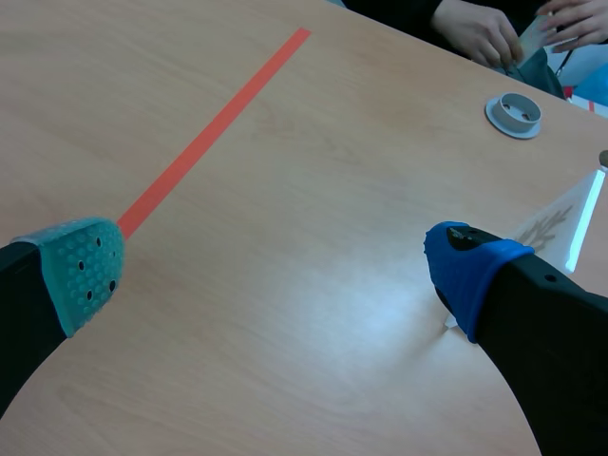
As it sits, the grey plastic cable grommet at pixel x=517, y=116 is 21mm tall.
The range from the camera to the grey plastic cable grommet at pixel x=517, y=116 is 516mm.
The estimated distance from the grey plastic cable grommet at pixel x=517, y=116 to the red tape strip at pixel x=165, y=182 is 473mm.
